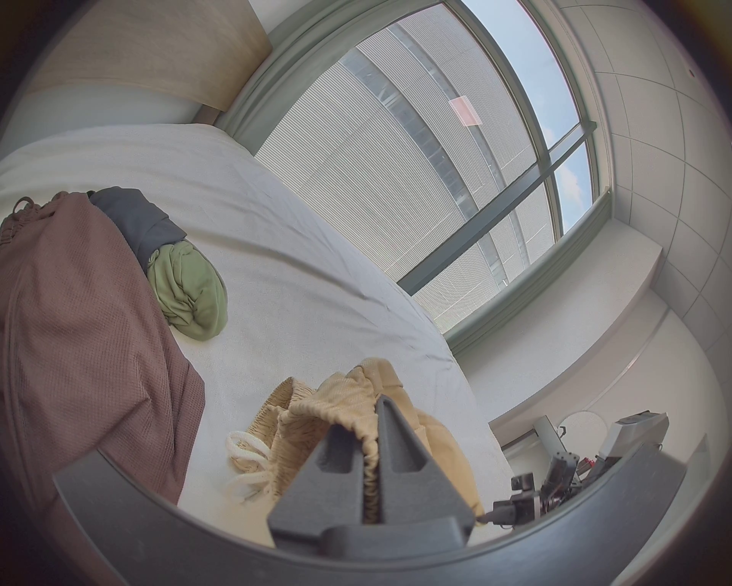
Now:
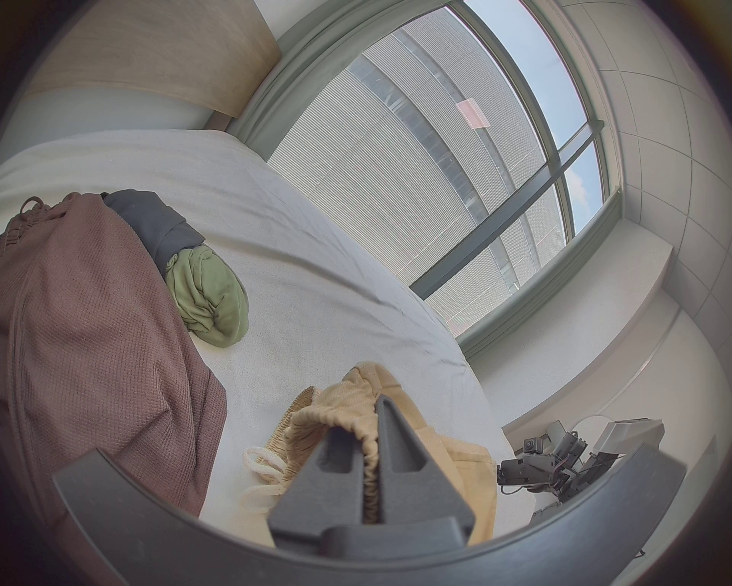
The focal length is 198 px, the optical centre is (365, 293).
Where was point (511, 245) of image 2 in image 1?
[501, 242]
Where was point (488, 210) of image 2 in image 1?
[479, 207]
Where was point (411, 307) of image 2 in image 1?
[397, 302]
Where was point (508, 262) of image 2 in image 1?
[497, 259]
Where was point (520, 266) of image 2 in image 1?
[510, 263]
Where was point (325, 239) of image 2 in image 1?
[311, 234]
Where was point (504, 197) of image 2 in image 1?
[493, 195]
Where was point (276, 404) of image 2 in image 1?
[254, 396]
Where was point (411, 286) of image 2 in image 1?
[398, 282]
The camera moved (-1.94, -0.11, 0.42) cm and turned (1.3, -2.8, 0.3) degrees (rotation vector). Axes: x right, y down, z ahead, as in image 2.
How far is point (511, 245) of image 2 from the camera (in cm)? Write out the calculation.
Match in image 1: (501, 242)
Lens distortion: too large to triangulate
Depth ~ 137.5 cm
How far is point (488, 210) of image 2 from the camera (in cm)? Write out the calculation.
Match in image 1: (479, 207)
Lens distortion: too large to triangulate
Depth ~ 129.1 cm
